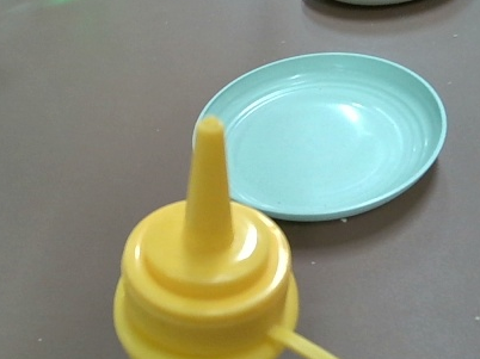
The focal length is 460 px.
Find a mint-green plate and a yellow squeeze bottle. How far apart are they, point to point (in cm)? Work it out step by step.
Mint-green plate: at (331, 132), depth ~ 38.4 cm
Yellow squeeze bottle: at (207, 285), depth ~ 9.3 cm
Difference in the image plane ~ 11.1 cm
Depth difference = 38.4 - 9.3 = 29.1 cm
Straight-line distance = sqrt(difference in the image plane**2 + depth difference**2) = sqrt(11.1**2 + 29.1**2) = 31.1 cm
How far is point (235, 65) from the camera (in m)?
0.497
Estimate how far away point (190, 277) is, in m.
0.094
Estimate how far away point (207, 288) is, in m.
0.093
